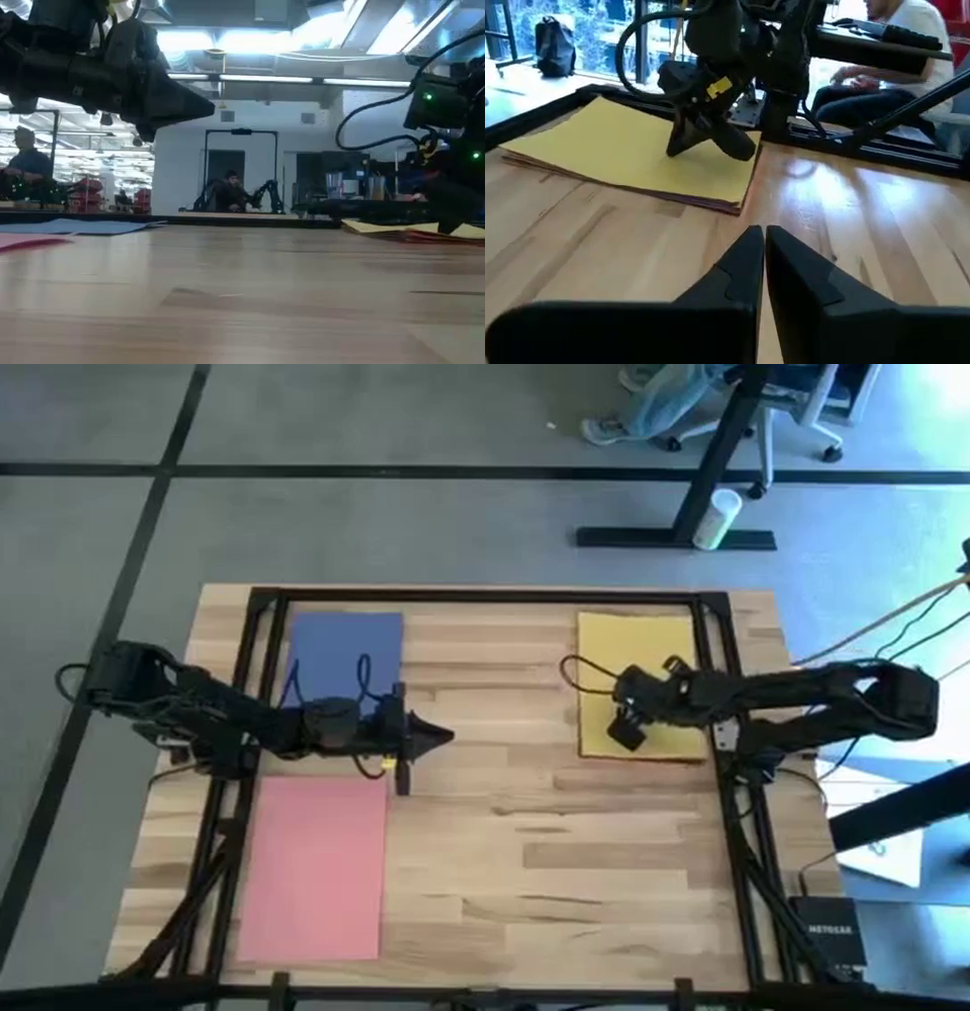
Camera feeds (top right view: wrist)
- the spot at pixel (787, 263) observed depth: 3 in
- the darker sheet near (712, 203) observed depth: 15 in
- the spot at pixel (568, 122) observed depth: 20 in
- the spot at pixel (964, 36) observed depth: 79 in
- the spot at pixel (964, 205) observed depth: 19 in
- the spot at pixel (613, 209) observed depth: 14 in
